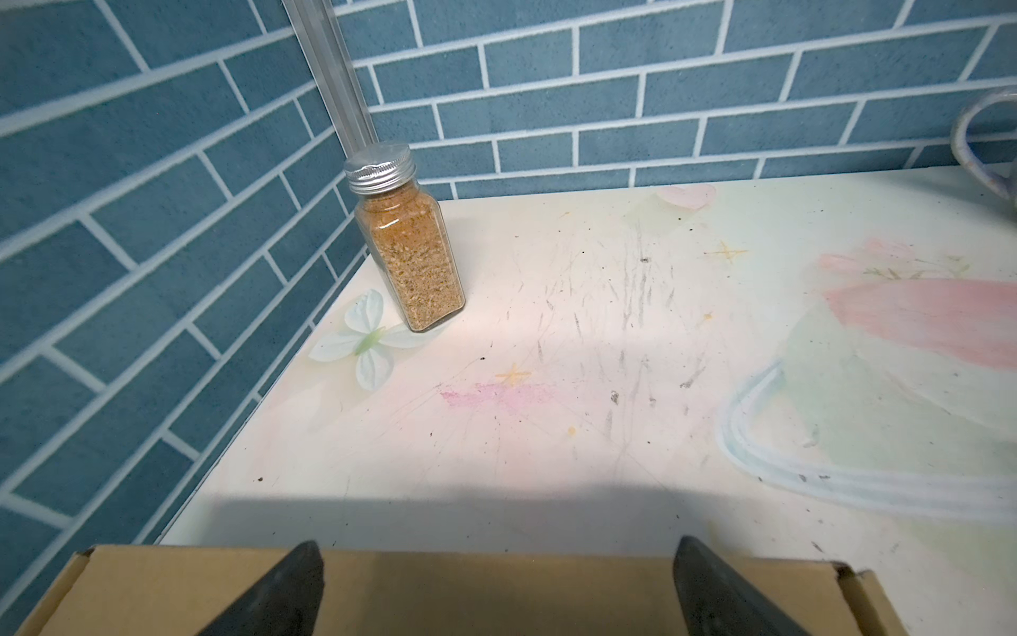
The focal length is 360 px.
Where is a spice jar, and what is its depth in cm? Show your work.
Pixel: (400, 221)
Opposite edges: (370, 250), (442, 218)
Apparent size = √((442 − 370)² + (250 − 218)²) = 79 px
Actual size ≈ 5.2 cm
Depth = focal length × actual size ÷ apparent size = 360 × 5.2 ÷ 79 = 23.7 cm
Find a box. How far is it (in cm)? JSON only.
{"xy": [157, 590], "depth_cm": 13.3}
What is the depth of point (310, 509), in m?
0.203
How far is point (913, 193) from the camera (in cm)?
29.6
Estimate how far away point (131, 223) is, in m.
0.238
